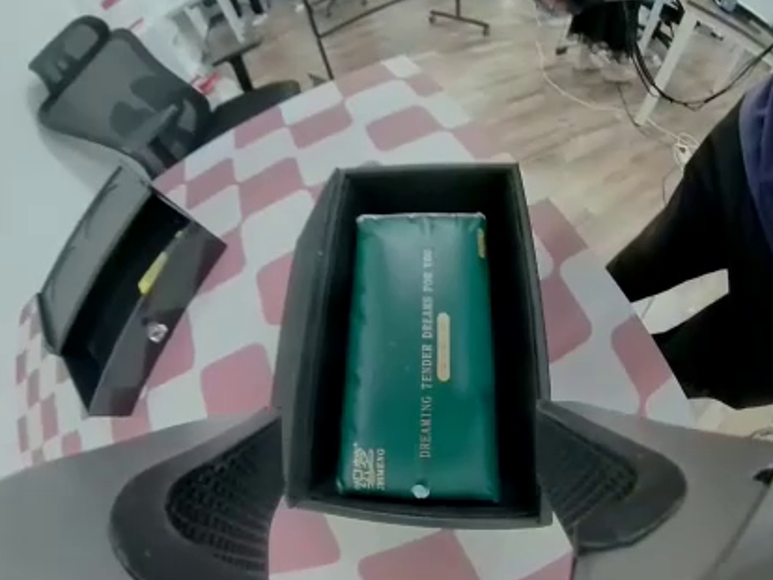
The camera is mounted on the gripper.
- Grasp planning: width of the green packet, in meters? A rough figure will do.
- About 0.07 m, judging by the image.
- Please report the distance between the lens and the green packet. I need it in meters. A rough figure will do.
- The green packet sits about 0.13 m away.
